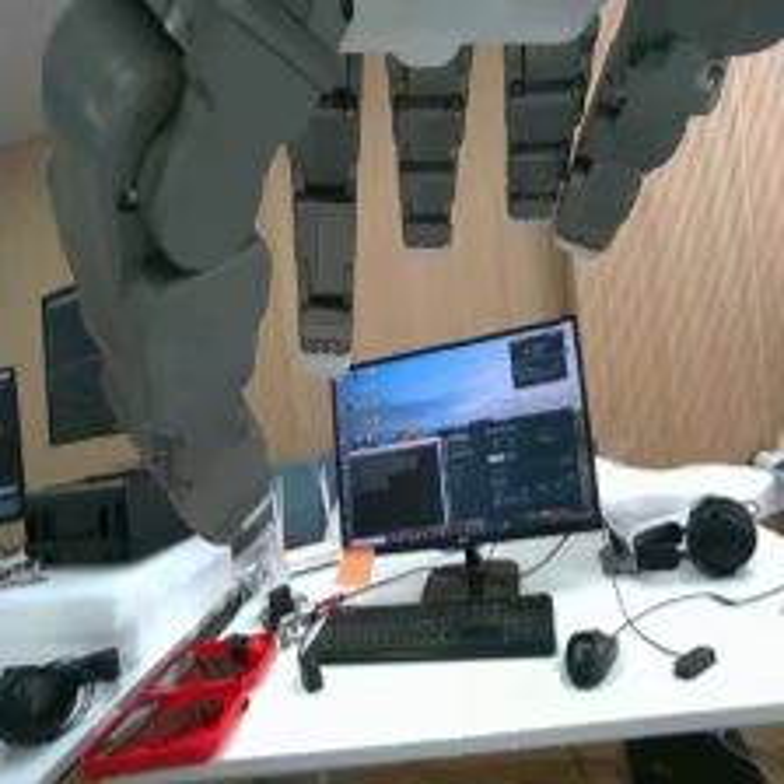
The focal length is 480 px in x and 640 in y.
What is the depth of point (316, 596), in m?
1.152
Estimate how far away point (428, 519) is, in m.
1.033
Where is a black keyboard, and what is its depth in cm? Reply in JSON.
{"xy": [519, 628], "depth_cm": 81.8}
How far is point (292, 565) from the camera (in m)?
1.350
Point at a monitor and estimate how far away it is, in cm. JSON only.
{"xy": [467, 446], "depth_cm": 102.4}
